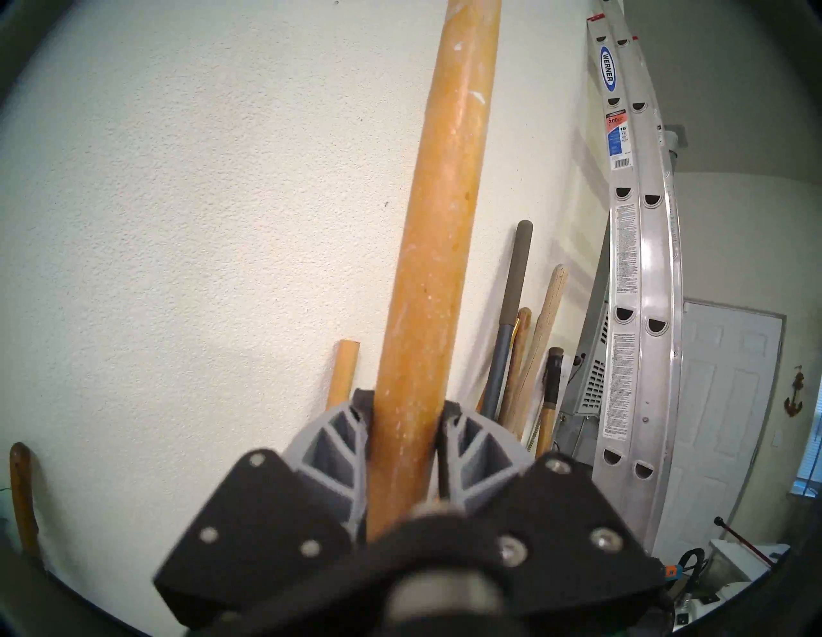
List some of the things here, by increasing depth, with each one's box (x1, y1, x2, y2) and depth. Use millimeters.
1. wooden tool handle: [326, 339, 360, 410]; 439 mm
2. silver aluminum ladder: [588, 0, 683, 553]; 576 mm
3. wooden tool handle: [502, 264, 568, 439]; 611 mm
4. black tool handle: [480, 324, 514, 420]; 623 mm
5. gray tool handle: [499, 220, 533, 326]; 642 mm
6. wooden tool handle: [499, 308, 532, 423]; 746 mm
7. wooden tool handle: [536, 347, 564, 457]; 875 mm
8. black tool handle: [543, 347, 564, 409]; 875 mm

